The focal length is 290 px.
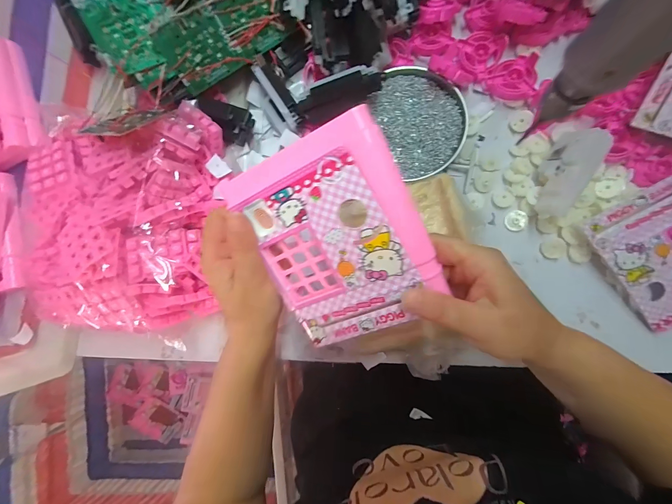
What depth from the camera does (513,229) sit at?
13.48 inches

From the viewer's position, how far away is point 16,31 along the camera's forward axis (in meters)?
0.428

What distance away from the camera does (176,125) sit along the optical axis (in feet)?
1.049

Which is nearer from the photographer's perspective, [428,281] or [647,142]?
[428,281]

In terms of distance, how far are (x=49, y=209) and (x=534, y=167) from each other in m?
0.551

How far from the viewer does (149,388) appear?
1.054 m

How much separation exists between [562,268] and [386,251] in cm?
25.3

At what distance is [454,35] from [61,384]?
4.368 feet

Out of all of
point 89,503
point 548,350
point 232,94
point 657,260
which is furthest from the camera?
point 89,503

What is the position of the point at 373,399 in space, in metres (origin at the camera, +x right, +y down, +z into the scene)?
(0.052, 0.204, 0.405)

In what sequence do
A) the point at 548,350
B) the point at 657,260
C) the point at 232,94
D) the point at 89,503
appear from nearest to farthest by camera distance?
the point at 548,350
the point at 657,260
the point at 232,94
the point at 89,503

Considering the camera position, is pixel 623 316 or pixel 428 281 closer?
pixel 428 281

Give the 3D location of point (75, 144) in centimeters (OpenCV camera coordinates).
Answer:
(-30.3, -12.5, 34.1)

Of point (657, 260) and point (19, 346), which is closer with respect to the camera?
point (657, 260)

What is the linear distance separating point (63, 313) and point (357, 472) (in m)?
0.352

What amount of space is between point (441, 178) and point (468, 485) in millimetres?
277

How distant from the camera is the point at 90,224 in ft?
0.979

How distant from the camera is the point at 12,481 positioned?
786 mm

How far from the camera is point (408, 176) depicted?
352 mm

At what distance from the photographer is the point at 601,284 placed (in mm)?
331

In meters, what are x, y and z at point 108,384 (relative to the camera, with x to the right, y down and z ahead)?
(-0.843, 0.494, 1.090)

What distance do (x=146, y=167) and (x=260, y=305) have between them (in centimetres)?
20.7

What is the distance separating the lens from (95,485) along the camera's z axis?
0.946m
